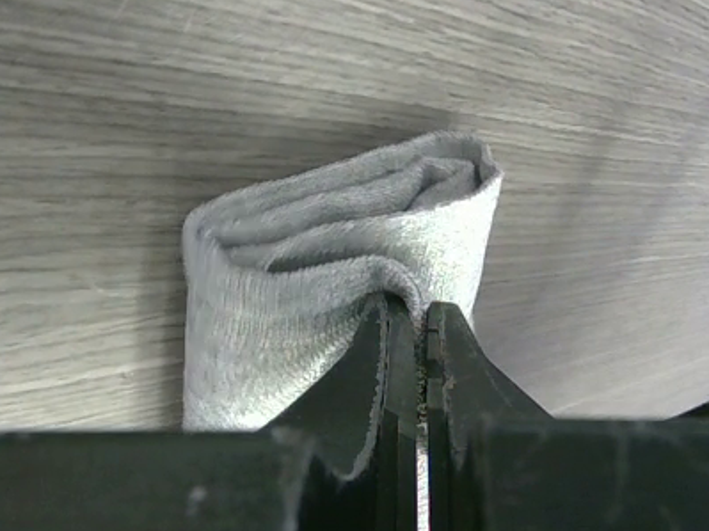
lens-to-point (38, 137) distance (cm) = 11.5
straight-line distance point (310, 47) to point (345, 91) (cm) = 1.4
camera-to-point (55, 169) distance (cm) = 12.0
